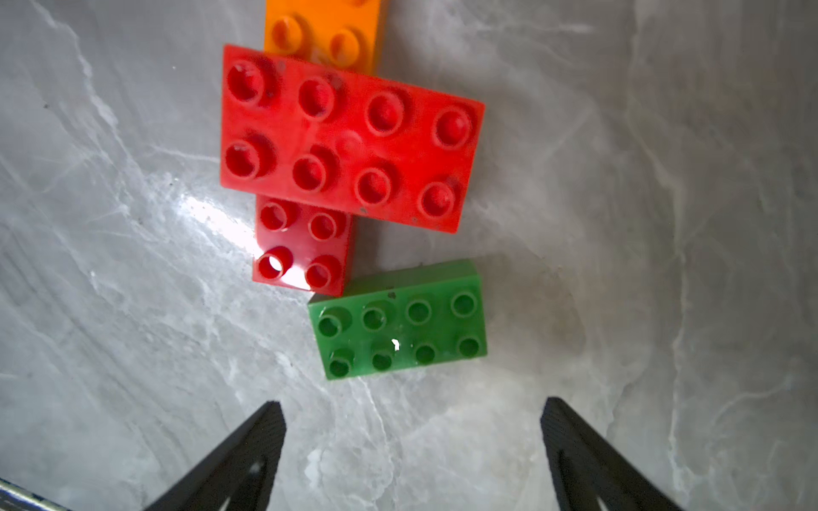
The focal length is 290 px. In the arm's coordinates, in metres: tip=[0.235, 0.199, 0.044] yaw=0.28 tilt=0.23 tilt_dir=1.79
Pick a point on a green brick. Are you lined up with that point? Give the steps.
Green brick: pixel (404, 318)
Spot straight below the gripper: (407, 352)
Offset right in the picture ≈ -0.002 m
Offset up in the picture ≈ 0.026 m
Picture right, in the arm's axes = (cos(yaw), sin(yaw)) = (cos(0.28), sin(0.28)) = (0.961, 0.276)
Picture up, in the arm's axes = (-sin(yaw), cos(yaw)) = (-0.276, 0.961)
Move = offset right × picture right + offset up × picture up = -0.002 × (0.961, 0.276) + 0.026 × (-0.276, 0.961) = (-0.009, 0.024) m
New position = tip + move = (0.235, 0.199) + (-0.009, 0.024) = (0.226, 0.223) m
Distance to move = √((-0.009)² + 0.024²) = 0.026 m
Lined up (within 0.02 m)? 0.026 ≥ 0.02, so no
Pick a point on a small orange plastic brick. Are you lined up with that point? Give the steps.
Small orange plastic brick: pixel (328, 33)
Spot straight below the gripper: (407, 352)
Offset right in the picture ≈ -0.025 m
Offset up in the picture ≈ 0.110 m
Picture right, in the arm's axes = (cos(yaw), sin(yaw)) = (cos(0.28), sin(0.28)) = (0.961, 0.276)
Picture up, in the arm's axes = (-sin(yaw), cos(yaw)) = (-0.276, 0.961)
Move = offset right × picture right + offset up × picture up = -0.025 × (0.961, 0.276) + 0.110 × (-0.276, 0.961) = (-0.054, 0.099) m
New position = tip + move = (0.235, 0.199) + (-0.054, 0.099) = (0.181, 0.298) m
Distance to move = √((-0.054)² + 0.099²) = 0.113 m
Lined up (within 0.02 m)? 0.113 ≥ 0.02, so no
